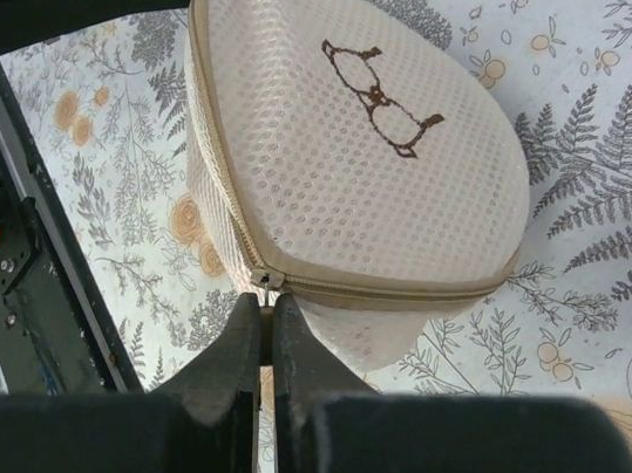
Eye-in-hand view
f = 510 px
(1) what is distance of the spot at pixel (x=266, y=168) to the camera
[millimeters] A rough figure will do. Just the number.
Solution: 152
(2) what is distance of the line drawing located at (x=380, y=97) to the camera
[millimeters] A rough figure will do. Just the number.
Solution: 176
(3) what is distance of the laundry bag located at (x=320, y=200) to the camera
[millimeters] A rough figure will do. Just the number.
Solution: 153
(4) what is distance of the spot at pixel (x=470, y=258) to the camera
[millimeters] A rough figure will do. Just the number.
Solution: 164
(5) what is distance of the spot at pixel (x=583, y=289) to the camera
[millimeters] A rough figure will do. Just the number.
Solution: 247
